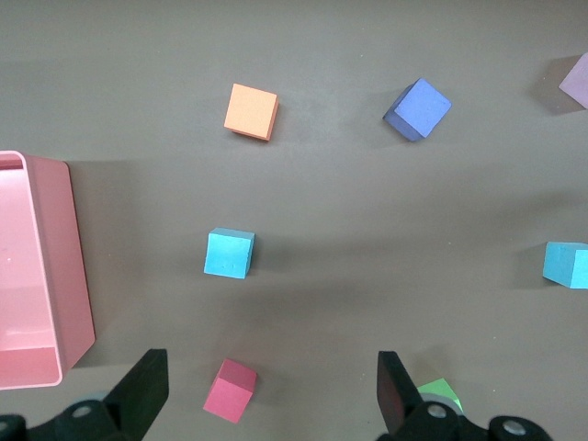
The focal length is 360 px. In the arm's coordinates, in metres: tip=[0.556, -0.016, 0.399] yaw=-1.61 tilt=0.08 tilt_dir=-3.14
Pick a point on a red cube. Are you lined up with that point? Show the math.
Red cube: at (230, 389)
Where the gripper would land: (289, 220)
Gap right in the picture ≈ -0.095 m
Gap up in the picture ≈ -0.251 m
Picture right, in the arm's axes = (cos(yaw), sin(yaw)) = (cos(-1.61), sin(-1.61)) = (-0.039, -0.999)
Picture up, in the arm's axes = (-sin(yaw), cos(yaw)) = (0.999, -0.039)
Move = gap right × picture right + gap up × picture up = -0.095 × (-0.039, -0.999) + (-0.251) × (0.999, -0.039) = (-0.247, 0.105) m
Target = tip + move = (0.556, -0.016) + (-0.247, 0.105) = (0.309, 0.089) m
Length of the move = √((-0.247)² + 0.105²) = 0.268 m
Lined up (within 0.02 m)? 0.268 ≥ 0.02, so no
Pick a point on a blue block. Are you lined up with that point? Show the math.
Blue block: at (228, 254)
Where the gripper would land: (289, 220)
Gap right in the picture ≈ -0.088 m
Gap up in the picture ≈ -0.037 m
Picture right, in the arm's axes = (cos(yaw), sin(yaw)) = (cos(-1.61), sin(-1.61)) = (-0.039, -0.999)
Picture up, in the arm's axes = (-sin(yaw), cos(yaw)) = (0.999, -0.039)
Move = gap right × picture right + gap up × picture up = -0.088 × (-0.039, -0.999) + (-0.037) × (0.999, -0.039) = (-0.034, 0.089) m
Target = tip + move = (0.556, -0.016) + (-0.034, 0.089) = (0.522, 0.073) m
Length of the move = √((-0.034)² + 0.089²) = 0.095 m
Lined up (within 0.02 m)? 0.095 ≥ 0.02, so no
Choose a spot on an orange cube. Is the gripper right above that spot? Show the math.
Orange cube: at (252, 110)
Where the gripper would land: (289, 220)
Gap right in the picture ≈ -0.046 m
Gap up in the picture ≈ 0.161 m
Picture right, in the arm's axes = (cos(yaw), sin(yaw)) = (cos(-1.61), sin(-1.61)) = (-0.039, -0.999)
Picture up, in the arm's axes = (-sin(yaw), cos(yaw)) = (0.999, -0.039)
Move = gap right × picture right + gap up × picture up = -0.046 × (-0.039, -0.999) + 0.161 × (0.999, -0.039) = (0.163, 0.040) m
Target = tip + move = (0.556, -0.016) + (0.163, 0.040) = (0.719, 0.024) m
Length of the move = √(0.163² + 0.040²) = 0.168 m
Lined up (within 0.02 m)? 0.168 ≥ 0.02, so no
